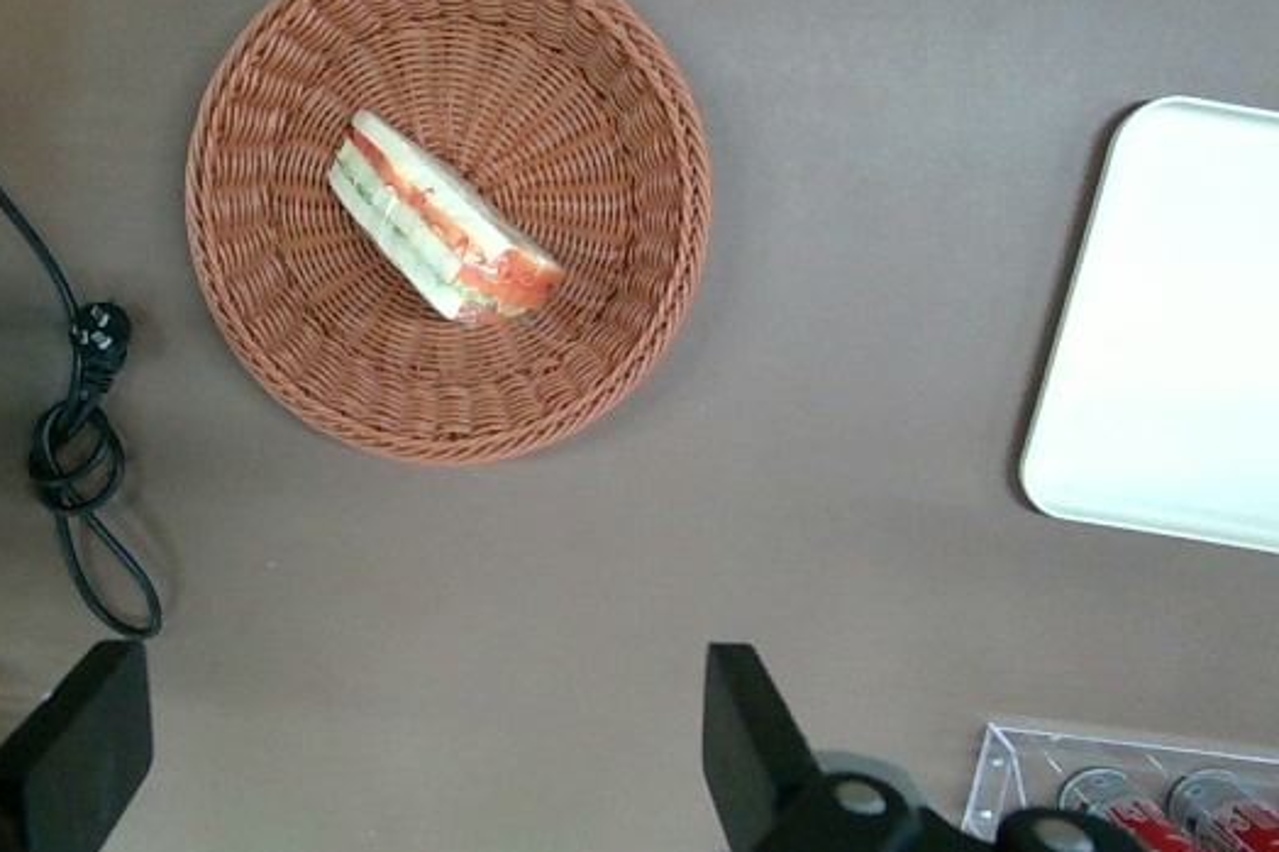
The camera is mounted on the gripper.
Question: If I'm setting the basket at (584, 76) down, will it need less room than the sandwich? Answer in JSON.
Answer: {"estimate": "no"}

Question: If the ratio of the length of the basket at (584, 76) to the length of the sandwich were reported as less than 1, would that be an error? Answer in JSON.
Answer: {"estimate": "yes"}

